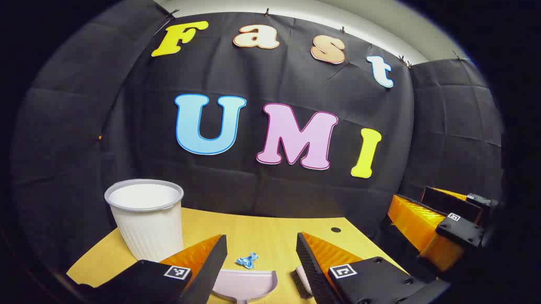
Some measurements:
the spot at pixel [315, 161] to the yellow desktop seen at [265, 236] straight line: 39.8 cm
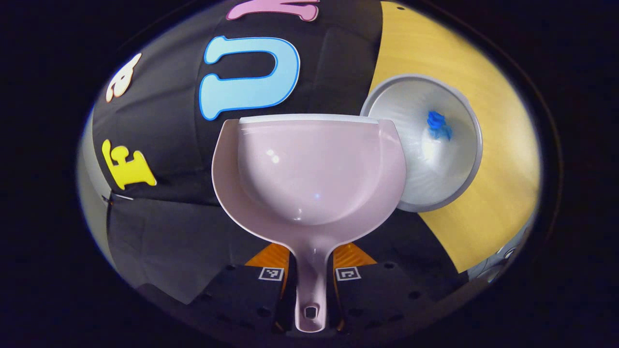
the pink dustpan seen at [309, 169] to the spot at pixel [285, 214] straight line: 5.0 cm
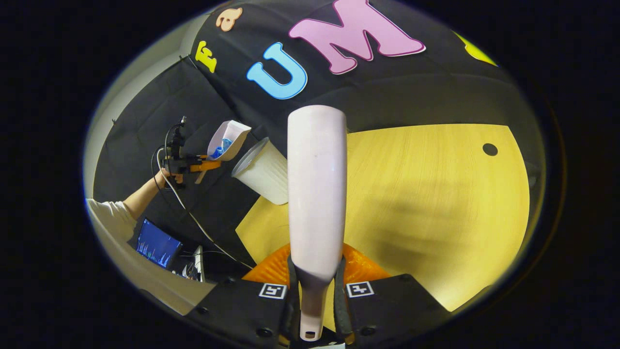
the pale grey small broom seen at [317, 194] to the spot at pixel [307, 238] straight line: 3.2 cm
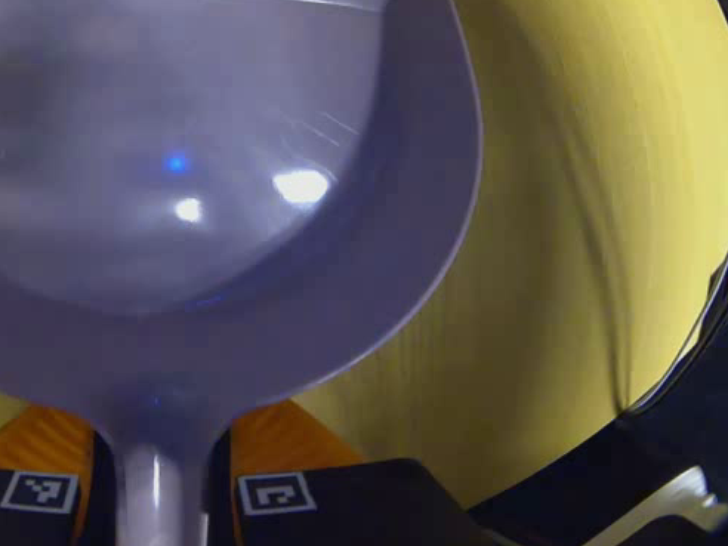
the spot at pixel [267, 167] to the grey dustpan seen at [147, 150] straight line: 3.9 cm
